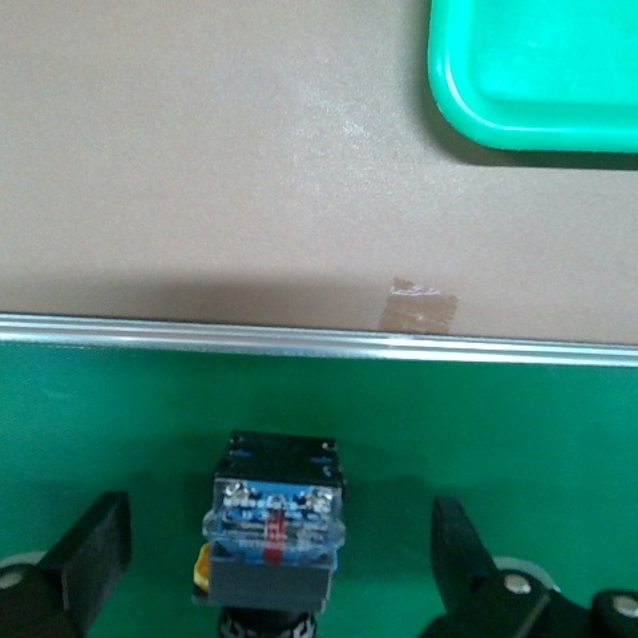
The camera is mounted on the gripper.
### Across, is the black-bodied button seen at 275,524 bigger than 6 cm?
No

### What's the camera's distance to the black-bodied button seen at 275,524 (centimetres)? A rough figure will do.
About 13 cm

